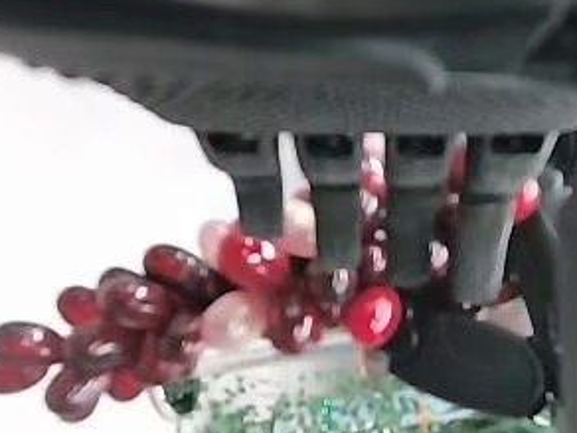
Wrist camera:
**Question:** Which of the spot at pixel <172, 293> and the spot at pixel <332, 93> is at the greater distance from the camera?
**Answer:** spot at pixel <172, 293>

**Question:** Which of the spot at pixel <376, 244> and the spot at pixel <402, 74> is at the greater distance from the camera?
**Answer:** spot at pixel <376, 244>

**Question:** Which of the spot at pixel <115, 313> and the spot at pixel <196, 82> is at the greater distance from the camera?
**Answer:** spot at pixel <115, 313>

